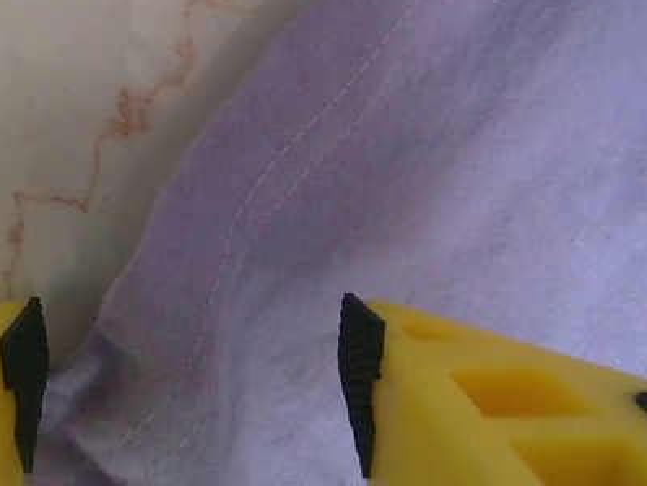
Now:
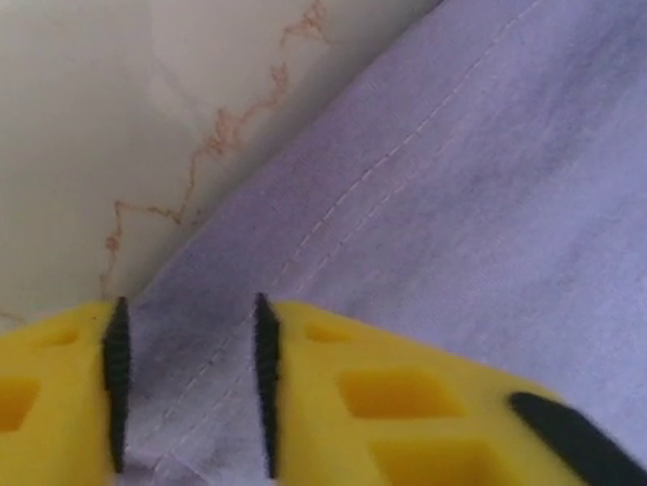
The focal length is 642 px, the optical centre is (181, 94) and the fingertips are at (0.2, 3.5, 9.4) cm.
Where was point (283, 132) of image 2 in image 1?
[193, 110]
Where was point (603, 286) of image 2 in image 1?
[535, 249]
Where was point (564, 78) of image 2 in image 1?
[487, 38]
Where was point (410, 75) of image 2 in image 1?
[324, 43]
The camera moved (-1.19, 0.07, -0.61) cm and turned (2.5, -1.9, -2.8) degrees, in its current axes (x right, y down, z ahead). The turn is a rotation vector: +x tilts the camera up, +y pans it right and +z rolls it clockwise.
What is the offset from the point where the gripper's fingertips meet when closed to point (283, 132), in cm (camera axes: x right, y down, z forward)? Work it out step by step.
Same point in image 1: (193, 110)
Lens distortion: small
Without the rotation = (193, 110) rotated by (-2.5, 1.9, 2.8) degrees = (213, 139)
Shift in x = 213 − 283 = -70 px
Pixels from centre = 213 − 181 = 32 px
Depth = (focal length × move right − pixels from centre × move ahead) ÷ shift = (642 × (-1.19) − 32 × (-0.61)) ÷ (-70) = (-763.98 − (-19.52)) ÷ (-70) = -744.46 ÷ (-70) = 10.6 cm
Right of the camera = (x − centre x) × depth ÷ focal length = (283 − 181) × 10.6 ÷ 642 = 1.7 cm
Down from the camera = (y − centre y) × depth ÷ focal length = (132 − 94) × 10.6 ÷ 642 = 0.6 cm
From the fingertips = (right, down, depth) − fingertips = (1.7, 0.6, 10.6) − (0.2, 3.5, 9.4) = (1.5, -2.9, 1.2) cm
Would closing now pinch that exact spot? no
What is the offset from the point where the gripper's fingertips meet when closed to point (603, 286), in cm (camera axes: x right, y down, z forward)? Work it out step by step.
Same point in image 1: (535, 249)
Lens distortion: small
Without the rotation = (535, 249) rotated by (-2.5, 1.9, 2.8) degrees = (559, 301)
Shift in x = 559 − 603 = -44 px
Pixels from centre = 559 − 181 = 378 px
Depth = (focal length × move right − pixels from centre × move ahead) ÷ shift = (642 × (-1.19) − 378 × (-0.61)) ÷ (-44) = (-763.98 − (-230.58)) ÷ (-44) = -533.4 ÷ (-44) = 12.1 cm
Right of the camera ≈ 8.1 cm
Down from the camera ≈ 3.7 cm
From the fingertips = (right, down, depth) − fingertips = (8.1, 3.7, 12.1) − (0.2, 3.5, 9.4) = (7.9, 0.2, 2.7) cm
Would closing now pinch that exact spot? no
